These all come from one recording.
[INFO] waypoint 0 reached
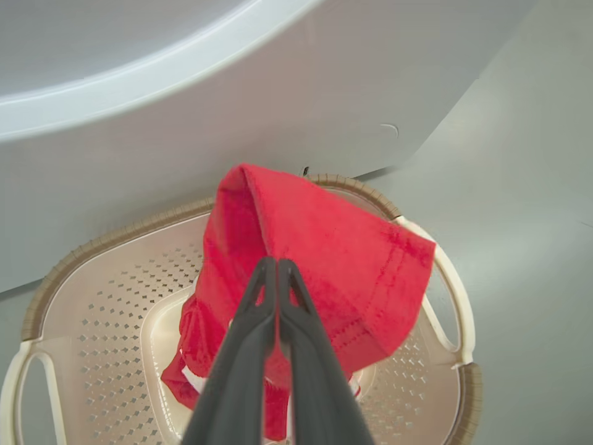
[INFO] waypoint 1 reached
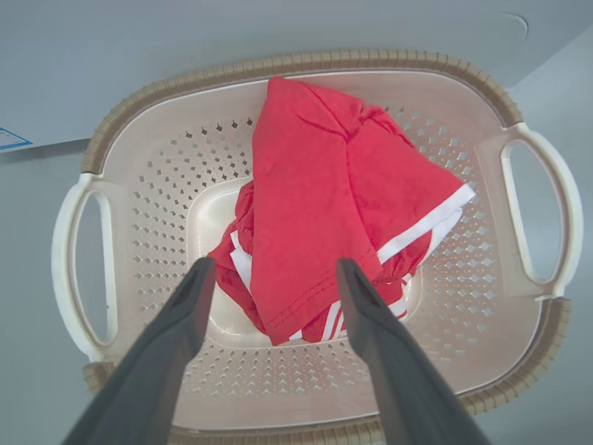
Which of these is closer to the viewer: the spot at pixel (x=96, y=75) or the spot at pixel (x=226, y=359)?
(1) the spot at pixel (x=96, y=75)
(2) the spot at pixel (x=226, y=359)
1
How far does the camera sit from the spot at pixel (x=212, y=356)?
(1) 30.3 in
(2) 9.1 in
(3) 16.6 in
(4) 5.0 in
2
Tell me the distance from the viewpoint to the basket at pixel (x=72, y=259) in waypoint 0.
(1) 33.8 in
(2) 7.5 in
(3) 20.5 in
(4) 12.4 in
2
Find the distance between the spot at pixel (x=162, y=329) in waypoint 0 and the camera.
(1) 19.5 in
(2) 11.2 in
2
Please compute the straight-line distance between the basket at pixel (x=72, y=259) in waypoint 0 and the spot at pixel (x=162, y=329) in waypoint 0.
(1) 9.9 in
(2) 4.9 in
2
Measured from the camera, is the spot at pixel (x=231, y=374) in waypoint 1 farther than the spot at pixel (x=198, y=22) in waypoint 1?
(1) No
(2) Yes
2
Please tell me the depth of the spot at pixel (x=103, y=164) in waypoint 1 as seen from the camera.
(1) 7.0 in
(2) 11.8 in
1
